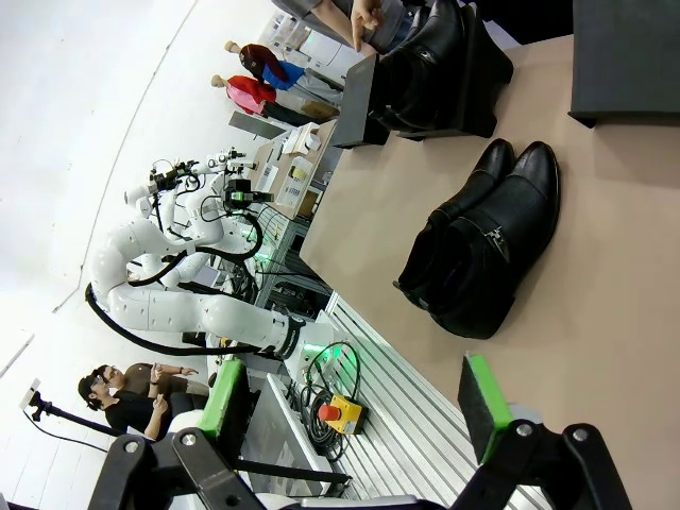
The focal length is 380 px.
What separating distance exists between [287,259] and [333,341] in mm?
1174

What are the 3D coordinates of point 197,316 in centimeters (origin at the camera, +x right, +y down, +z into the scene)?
(-36.4, 13.6, 92.5)

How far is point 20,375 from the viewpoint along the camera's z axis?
2325 millimetres

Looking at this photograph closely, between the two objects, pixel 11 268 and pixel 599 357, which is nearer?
pixel 599 357

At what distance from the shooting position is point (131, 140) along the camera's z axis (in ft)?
11.430

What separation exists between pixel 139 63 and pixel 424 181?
384.0 cm

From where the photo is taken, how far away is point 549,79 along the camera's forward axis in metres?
0.490

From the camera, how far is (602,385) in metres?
0.303

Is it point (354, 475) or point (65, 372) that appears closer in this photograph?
point (354, 475)

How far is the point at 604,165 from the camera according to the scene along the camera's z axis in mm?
374

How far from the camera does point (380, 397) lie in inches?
33.14

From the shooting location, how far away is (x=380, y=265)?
0.770 metres

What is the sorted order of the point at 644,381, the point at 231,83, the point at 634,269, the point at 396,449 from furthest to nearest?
the point at 231,83, the point at 396,449, the point at 634,269, the point at 644,381

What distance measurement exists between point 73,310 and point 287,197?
10.071 ft

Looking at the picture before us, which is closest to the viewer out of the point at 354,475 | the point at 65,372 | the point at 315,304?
the point at 354,475

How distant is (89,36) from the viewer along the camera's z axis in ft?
9.549

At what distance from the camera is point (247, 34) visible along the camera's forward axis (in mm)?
3434

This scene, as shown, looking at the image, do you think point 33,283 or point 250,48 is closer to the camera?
point 250,48

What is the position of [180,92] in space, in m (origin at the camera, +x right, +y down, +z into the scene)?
(-1.659, -1.751, 3.472)

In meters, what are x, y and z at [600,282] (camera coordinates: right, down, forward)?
(0.276, 0.021, 0.343)

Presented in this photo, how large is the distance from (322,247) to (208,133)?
3231 millimetres

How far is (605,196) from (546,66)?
0.280 metres

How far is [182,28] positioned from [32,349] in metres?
3.482
